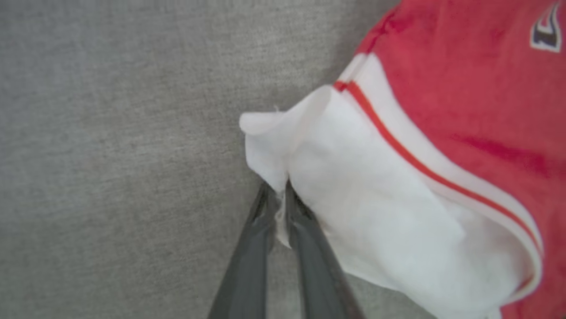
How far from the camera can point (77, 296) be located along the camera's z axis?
0.092 m

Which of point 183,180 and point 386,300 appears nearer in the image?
point 183,180

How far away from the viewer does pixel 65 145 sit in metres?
0.084

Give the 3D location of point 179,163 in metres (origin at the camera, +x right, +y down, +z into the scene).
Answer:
(-0.042, -0.003, 0.088)

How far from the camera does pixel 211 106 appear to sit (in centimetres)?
8.7

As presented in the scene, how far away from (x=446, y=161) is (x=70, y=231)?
0.541ft

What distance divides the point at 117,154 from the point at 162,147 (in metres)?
0.018

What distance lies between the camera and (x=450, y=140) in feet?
0.306

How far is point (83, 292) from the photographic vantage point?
3.62 inches

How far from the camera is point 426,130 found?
9.2cm

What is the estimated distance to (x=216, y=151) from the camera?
0.089m

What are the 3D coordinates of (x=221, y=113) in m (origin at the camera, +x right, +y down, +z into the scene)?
(-0.025, -0.023, 0.087)

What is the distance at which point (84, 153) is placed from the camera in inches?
3.33

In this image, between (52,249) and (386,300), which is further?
(386,300)

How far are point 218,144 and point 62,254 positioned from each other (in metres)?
0.084

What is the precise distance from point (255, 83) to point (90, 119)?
0.220 feet

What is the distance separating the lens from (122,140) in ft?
0.280

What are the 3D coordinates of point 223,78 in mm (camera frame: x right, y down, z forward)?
(-23, -36, 86)

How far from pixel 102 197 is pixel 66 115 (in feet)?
0.116

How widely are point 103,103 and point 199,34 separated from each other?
4.7 centimetres

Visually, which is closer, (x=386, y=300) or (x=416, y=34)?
(x=416, y=34)
